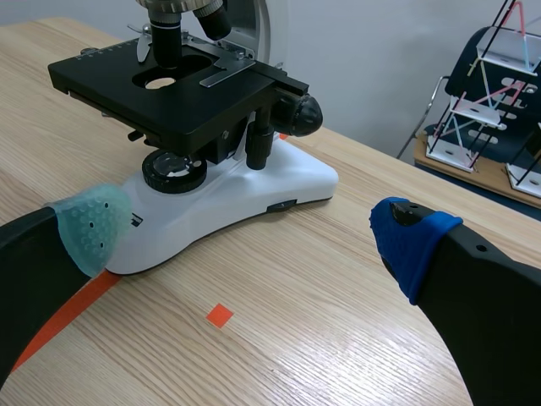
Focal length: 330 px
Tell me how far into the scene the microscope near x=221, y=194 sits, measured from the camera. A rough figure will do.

About 35 centimeters from the camera.

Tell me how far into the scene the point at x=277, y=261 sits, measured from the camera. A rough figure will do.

About 38 centimeters from the camera.

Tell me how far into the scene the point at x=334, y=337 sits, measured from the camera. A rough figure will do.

About 32 centimeters from the camera.

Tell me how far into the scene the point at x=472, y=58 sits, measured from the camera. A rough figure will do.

About 105 centimeters from the camera.

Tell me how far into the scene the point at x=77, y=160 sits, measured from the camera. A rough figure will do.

About 44 centimeters from the camera.

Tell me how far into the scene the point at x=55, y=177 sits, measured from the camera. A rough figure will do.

About 41 centimeters from the camera.

